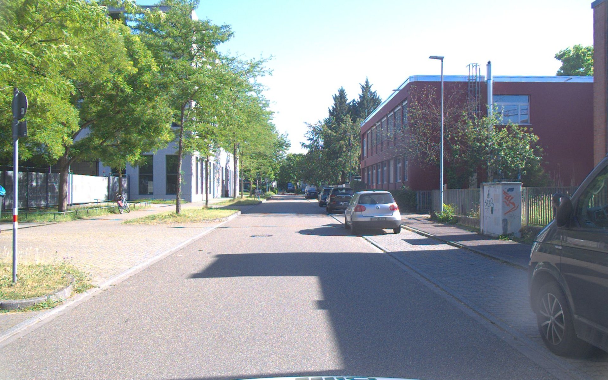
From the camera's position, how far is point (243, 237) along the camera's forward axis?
654 inches

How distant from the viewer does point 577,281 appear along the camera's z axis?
14.8ft

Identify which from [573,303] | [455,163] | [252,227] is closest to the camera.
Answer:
[573,303]

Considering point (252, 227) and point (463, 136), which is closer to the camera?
point (252, 227)

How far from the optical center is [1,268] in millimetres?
9257

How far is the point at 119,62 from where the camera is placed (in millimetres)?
17225

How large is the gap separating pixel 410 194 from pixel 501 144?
6287mm

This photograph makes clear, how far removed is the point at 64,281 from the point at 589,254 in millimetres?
7224

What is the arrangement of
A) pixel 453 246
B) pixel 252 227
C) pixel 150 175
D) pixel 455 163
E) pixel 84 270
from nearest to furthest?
1. pixel 84 270
2. pixel 453 246
3. pixel 252 227
4. pixel 455 163
5. pixel 150 175

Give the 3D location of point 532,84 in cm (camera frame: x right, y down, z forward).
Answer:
(1546, -677, 3531)

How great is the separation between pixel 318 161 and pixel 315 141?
14.2 feet

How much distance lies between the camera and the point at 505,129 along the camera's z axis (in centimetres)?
3065

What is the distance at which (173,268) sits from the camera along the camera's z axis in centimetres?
1010

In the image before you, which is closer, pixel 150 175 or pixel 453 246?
pixel 453 246

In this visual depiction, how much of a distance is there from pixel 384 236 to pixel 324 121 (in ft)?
196

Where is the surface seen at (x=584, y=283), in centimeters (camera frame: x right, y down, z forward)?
(237, 80, 440)

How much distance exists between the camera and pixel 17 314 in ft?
21.4

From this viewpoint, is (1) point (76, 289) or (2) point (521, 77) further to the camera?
(2) point (521, 77)

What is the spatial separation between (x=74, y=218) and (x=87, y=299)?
17797 millimetres

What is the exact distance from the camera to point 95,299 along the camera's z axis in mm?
7433

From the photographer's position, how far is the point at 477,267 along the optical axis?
33.3ft

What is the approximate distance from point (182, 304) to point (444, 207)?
1776 cm

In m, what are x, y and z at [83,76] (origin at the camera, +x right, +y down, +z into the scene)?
(-8.35, -3.90, 18.94)
